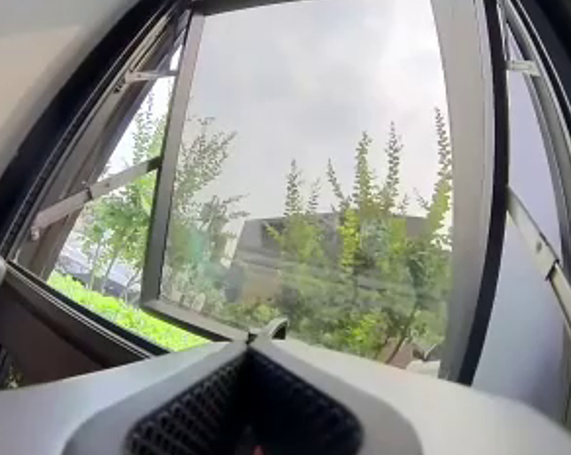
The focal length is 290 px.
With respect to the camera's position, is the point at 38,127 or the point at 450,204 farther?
the point at 450,204

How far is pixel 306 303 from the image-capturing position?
1.877 ft

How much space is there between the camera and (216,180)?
62.7cm

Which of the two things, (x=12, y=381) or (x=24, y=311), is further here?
(x=12, y=381)

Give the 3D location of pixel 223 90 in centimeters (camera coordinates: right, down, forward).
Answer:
(-13.7, -31.3, 62.2)

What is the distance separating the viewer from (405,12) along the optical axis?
0.503 metres

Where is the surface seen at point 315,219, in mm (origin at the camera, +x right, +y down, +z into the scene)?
(58, -14, 565)

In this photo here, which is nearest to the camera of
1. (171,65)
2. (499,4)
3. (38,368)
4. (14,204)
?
(38,368)

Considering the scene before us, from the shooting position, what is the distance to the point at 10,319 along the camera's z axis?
27.7cm

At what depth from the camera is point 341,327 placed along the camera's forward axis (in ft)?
1.815

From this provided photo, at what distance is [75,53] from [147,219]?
38.9 centimetres

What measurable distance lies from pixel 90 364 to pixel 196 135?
53.5 cm

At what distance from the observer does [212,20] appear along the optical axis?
63.4cm

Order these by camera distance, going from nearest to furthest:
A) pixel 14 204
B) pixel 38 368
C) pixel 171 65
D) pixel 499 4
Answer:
pixel 38 368, pixel 14 204, pixel 499 4, pixel 171 65

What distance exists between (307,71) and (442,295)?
504mm

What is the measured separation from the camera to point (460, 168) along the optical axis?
19.21 inches

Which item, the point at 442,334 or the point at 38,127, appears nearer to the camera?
the point at 38,127

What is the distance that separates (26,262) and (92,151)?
238 mm

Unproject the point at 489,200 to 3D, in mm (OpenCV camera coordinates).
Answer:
(334, -38, 442)

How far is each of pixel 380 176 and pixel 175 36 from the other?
569 mm

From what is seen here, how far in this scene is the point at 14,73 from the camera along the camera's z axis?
300mm

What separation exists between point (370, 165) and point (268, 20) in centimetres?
41.4

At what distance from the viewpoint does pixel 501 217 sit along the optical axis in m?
0.428
